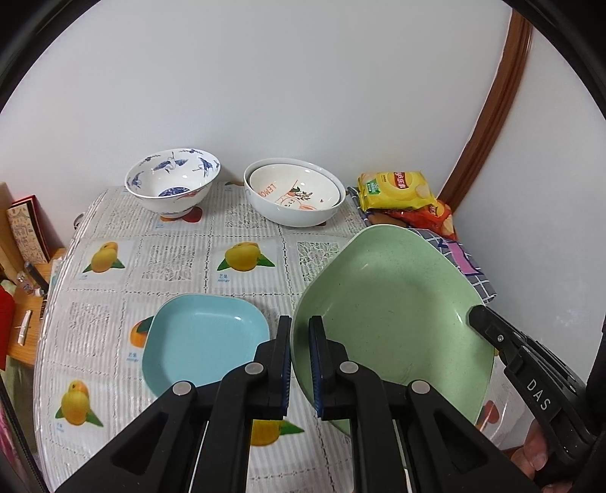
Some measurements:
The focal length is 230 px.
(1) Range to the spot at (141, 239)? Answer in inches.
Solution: 13.1 inches
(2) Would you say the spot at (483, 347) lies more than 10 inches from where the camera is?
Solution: No
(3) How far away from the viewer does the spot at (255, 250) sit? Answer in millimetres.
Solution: 366 millimetres
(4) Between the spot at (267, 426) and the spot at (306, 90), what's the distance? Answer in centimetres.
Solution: 55.7 centimetres
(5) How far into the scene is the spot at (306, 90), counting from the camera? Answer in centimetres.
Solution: 37.5 centimetres
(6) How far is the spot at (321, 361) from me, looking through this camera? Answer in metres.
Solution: 0.080 metres
